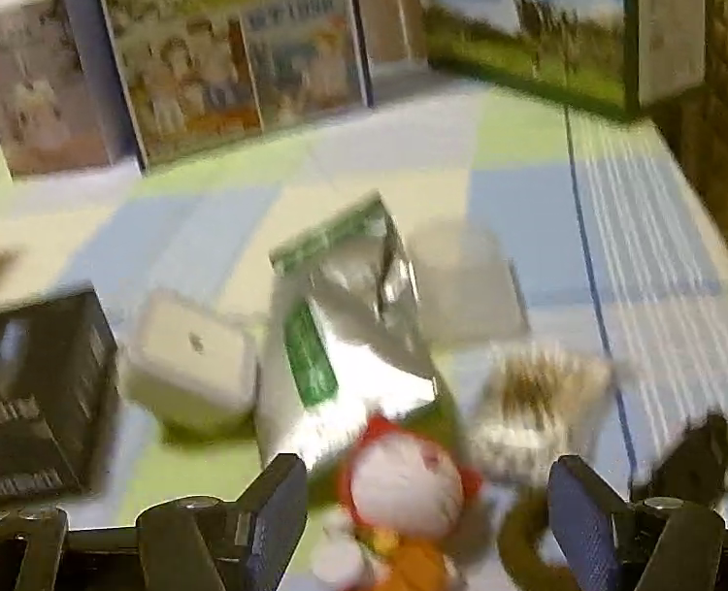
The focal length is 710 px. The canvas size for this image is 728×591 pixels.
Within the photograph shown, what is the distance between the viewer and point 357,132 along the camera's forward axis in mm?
628

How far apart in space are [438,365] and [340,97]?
0.372 m

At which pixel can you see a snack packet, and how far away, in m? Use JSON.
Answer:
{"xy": [537, 393], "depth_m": 0.297}

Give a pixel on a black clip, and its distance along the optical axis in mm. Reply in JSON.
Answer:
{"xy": [697, 456], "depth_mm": 247}

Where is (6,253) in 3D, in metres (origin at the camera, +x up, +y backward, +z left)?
(0.035, -0.554, 0.299)

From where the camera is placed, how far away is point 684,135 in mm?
700

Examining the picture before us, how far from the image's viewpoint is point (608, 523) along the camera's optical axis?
0.305 ft

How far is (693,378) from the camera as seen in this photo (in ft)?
1.031

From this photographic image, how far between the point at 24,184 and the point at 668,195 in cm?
59.2

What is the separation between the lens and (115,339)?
42.6 centimetres

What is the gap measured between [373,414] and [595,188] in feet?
0.919

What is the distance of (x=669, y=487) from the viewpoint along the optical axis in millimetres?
237

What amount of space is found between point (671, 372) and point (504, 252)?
0.459ft

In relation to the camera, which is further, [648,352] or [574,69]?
[574,69]

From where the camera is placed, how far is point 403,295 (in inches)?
15.63

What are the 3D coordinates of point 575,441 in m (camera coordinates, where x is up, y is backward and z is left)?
(-0.059, -0.279, -0.084)

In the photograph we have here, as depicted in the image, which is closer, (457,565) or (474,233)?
(457,565)

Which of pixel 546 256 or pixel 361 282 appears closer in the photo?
pixel 361 282

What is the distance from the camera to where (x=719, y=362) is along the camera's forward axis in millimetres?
320

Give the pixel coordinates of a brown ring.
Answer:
(532,558)
